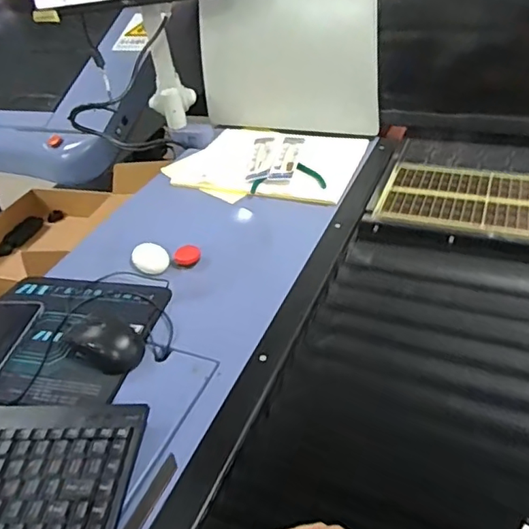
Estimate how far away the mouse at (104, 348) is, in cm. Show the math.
Endpoints: (64, 342), (145, 342)
Actual span: about 9.6 cm
Span in pixels = 145 - 64 = 81 px
Focal length: about 540 px
Distance = focal length * actual span / span in pixels = 540 * 9.6 / 81 = 64.0 cm
